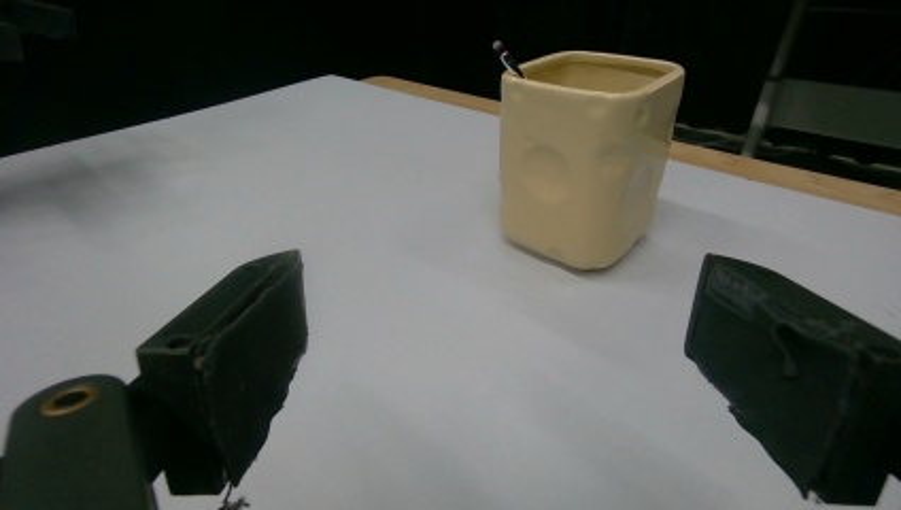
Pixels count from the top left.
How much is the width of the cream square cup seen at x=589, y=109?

The real width of the cream square cup seen at x=589, y=109 is roughly 9.9 cm.

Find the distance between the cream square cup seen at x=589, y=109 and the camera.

The distance from the camera to the cream square cup seen at x=589, y=109 is 22.5 cm.

